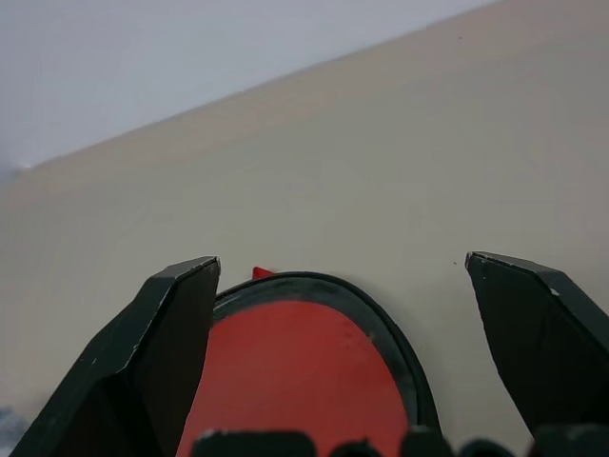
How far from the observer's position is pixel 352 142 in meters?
0.348

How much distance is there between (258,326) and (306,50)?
1.387ft

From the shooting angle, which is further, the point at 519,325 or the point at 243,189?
the point at 243,189

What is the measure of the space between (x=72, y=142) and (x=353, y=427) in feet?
2.408

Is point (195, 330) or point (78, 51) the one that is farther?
point (78, 51)

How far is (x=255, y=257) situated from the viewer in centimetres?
28.5

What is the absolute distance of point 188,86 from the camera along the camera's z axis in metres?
0.579

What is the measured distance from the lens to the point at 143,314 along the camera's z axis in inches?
2.59

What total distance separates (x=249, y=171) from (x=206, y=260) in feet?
0.980

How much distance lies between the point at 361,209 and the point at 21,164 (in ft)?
2.524

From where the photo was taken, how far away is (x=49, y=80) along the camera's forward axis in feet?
1.988

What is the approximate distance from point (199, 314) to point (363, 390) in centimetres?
12.2

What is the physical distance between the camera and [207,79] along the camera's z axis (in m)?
0.566

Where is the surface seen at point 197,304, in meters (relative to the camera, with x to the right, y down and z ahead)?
(-0.023, 0.017, 0.084)

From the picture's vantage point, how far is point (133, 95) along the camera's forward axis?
607 mm

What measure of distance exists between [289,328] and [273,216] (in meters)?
0.123

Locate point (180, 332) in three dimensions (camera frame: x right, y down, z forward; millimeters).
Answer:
(-23, 20, 73)

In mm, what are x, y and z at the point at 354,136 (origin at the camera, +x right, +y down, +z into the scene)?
(52, -86, 353)

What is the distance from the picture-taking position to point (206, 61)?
0.546 m

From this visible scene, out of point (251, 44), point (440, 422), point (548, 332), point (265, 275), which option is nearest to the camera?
point (548, 332)

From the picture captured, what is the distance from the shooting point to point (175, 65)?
0.557 metres

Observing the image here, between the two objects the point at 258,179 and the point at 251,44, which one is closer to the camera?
the point at 258,179

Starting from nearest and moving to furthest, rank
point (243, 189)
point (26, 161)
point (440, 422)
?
point (440, 422) < point (243, 189) < point (26, 161)
